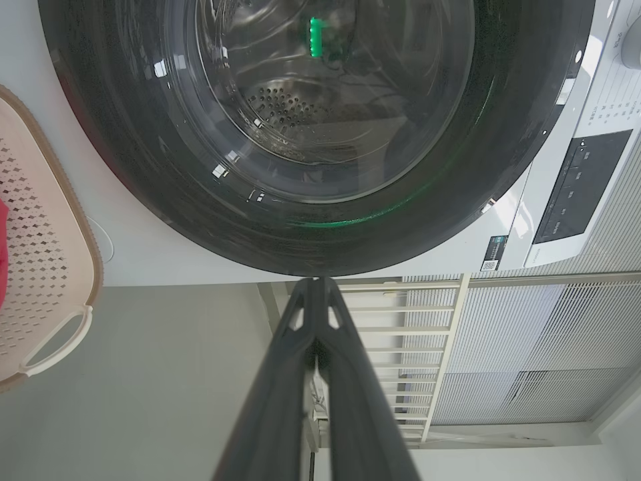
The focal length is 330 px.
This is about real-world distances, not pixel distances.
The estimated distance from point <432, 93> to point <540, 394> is 260.1 cm.
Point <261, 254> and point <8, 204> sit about 31.4 cm from each other.
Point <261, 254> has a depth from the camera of 41.7 cm.
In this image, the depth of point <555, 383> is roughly 211.3 cm.
